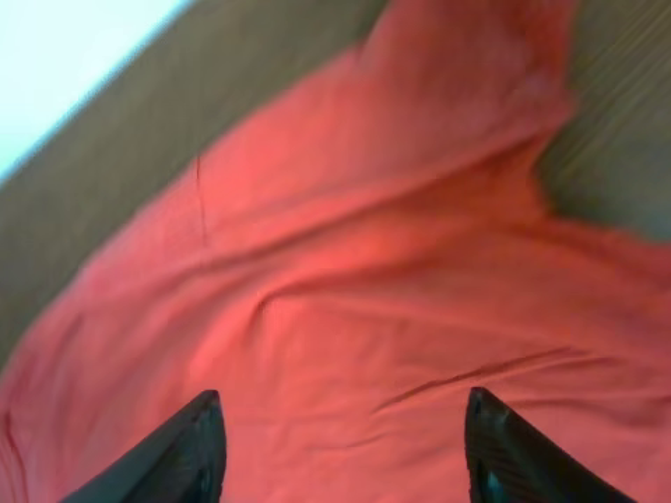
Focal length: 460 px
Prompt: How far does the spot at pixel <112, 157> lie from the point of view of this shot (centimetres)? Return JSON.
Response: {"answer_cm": 27.9}

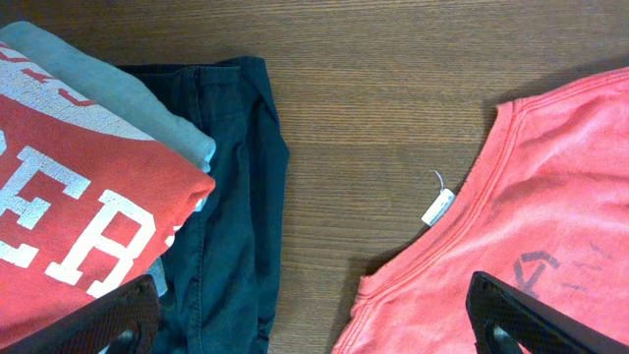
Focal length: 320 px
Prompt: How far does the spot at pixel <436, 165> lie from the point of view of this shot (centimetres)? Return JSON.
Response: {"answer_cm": 25.6}

